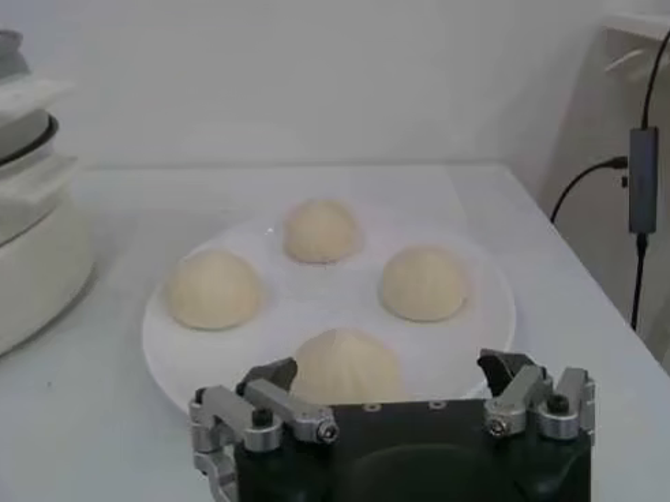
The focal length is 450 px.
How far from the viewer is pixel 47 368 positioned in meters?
0.381

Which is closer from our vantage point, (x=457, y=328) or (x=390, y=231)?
(x=457, y=328)

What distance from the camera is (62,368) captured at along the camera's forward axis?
0.380m

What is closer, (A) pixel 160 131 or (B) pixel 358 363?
(B) pixel 358 363

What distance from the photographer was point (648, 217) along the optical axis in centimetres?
48.7

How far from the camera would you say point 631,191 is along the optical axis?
0.496 m

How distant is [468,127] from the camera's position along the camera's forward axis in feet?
2.225

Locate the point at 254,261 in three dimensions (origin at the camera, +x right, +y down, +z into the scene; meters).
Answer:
(-0.083, 0.011, 0.480)

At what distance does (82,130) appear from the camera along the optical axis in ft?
2.282

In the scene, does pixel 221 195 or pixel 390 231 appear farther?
pixel 221 195

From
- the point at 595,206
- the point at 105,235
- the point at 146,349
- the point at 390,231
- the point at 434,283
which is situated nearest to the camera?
the point at 146,349

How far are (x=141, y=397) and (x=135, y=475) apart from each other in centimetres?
6.7

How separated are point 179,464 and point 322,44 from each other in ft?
1.746

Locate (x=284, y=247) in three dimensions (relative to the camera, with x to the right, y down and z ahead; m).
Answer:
(-0.054, -0.004, 0.498)

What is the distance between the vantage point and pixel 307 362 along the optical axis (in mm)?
317

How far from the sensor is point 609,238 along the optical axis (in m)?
0.730

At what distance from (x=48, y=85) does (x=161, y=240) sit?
0.218 meters

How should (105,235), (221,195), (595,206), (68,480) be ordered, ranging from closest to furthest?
(68,480) < (105,235) < (221,195) < (595,206)

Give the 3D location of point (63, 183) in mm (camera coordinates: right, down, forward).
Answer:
(-220, -55, 383)

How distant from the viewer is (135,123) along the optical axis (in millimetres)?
688

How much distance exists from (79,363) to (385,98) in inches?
19.82

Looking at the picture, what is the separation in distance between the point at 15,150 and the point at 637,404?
0.514m

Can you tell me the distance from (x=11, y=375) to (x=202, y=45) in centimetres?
45.6
